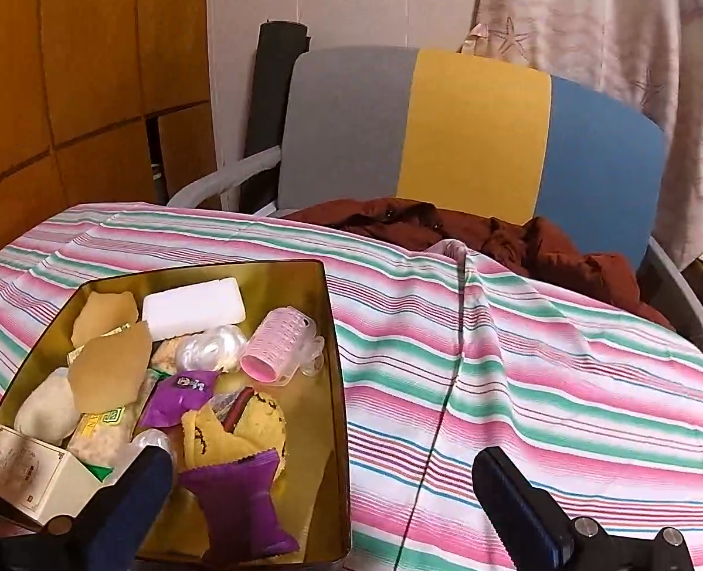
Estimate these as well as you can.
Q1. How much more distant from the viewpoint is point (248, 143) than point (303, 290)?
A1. 32.1 inches.

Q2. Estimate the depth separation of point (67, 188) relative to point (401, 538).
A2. 24.1 inches.

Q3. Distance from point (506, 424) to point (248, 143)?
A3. 47.7 inches.

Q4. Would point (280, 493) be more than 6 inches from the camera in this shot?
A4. Yes.

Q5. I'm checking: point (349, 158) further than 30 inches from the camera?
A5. Yes.

